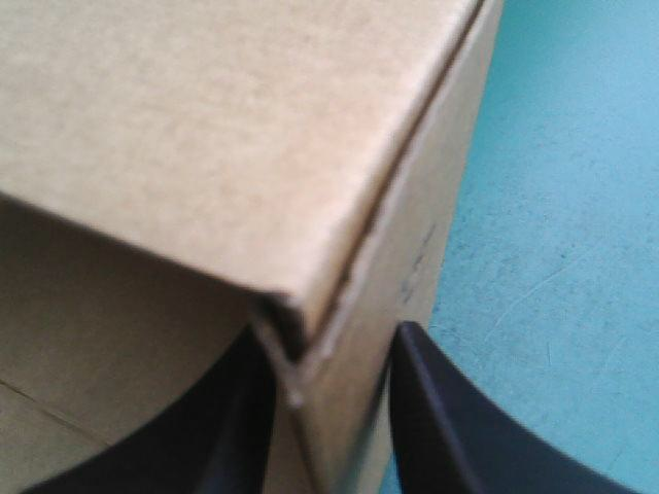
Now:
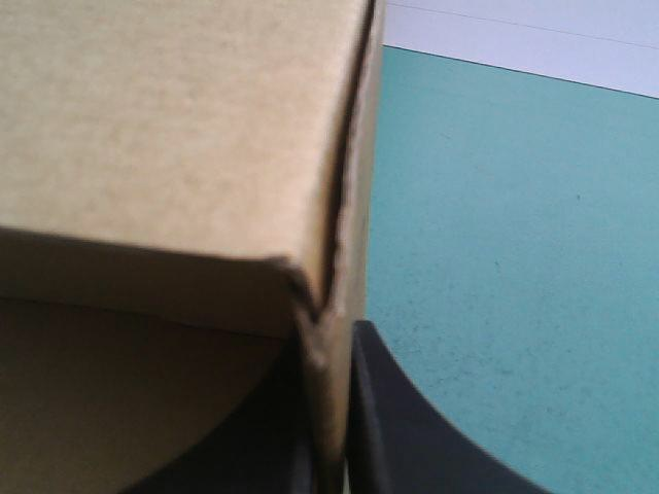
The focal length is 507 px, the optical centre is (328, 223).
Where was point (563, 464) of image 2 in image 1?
out of view
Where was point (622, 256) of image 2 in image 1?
out of view
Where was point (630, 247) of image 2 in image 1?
out of view
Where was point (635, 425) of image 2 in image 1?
out of view
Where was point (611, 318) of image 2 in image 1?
out of view
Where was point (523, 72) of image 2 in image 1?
out of view
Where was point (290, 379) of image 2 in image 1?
on the gripper
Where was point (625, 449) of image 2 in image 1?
out of view
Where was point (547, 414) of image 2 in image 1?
out of view
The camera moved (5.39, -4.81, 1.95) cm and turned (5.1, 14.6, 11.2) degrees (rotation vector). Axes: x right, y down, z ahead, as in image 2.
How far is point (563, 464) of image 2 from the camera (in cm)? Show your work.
In image 1: out of view, so can't triangulate
Estimated depth ≈ 24.2 cm
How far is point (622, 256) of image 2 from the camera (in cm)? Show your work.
In image 1: out of view, so can't triangulate
Estimated depth ≈ 32.3 cm
